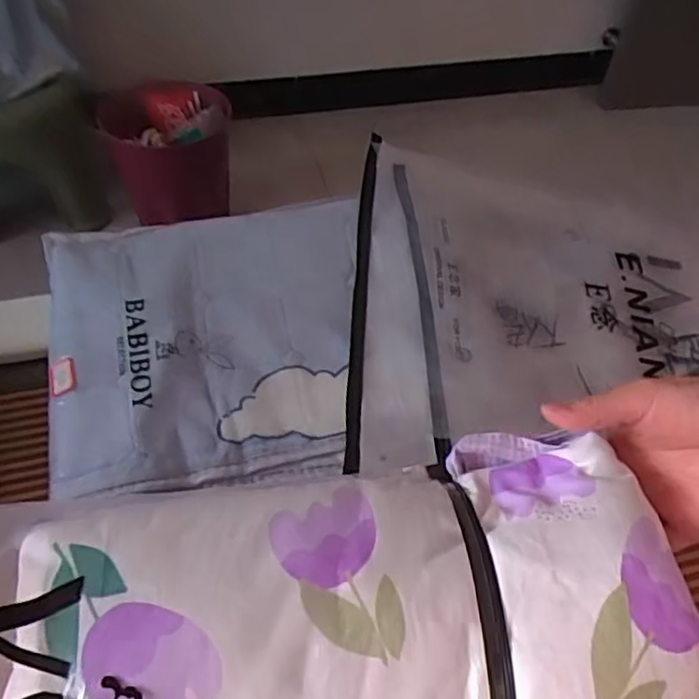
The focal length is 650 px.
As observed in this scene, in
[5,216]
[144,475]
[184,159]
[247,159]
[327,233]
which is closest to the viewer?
[144,475]

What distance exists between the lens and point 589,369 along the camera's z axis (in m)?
0.542

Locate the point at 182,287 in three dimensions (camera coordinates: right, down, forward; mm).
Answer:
(-136, -51, 528)

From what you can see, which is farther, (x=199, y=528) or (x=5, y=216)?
(x=5, y=216)

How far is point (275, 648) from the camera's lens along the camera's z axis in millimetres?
300

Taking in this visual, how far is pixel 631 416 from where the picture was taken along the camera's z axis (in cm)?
35.0

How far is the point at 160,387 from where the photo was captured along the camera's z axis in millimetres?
483

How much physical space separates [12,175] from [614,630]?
55.76 inches

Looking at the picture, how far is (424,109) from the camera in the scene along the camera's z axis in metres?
1.985

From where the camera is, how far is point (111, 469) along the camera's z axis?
0.449 meters

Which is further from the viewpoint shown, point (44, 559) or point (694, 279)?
point (694, 279)

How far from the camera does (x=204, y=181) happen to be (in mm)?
1278

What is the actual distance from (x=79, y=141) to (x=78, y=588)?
1309 mm

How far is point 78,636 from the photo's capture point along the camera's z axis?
30.7cm

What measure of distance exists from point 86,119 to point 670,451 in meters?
1.462

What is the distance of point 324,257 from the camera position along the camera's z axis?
0.570 m

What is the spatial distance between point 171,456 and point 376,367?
166 mm

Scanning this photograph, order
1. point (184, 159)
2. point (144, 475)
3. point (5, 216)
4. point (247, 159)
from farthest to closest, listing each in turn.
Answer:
1. point (247, 159)
2. point (5, 216)
3. point (184, 159)
4. point (144, 475)

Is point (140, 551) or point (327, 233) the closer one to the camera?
point (140, 551)

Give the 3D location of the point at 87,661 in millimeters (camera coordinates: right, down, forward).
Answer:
(-121, 144, 300)

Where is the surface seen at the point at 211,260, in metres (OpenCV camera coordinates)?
(-0.116, -0.075, 0.546)

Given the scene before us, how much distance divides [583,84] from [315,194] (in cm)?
93.4

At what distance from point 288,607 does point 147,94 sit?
127.3cm
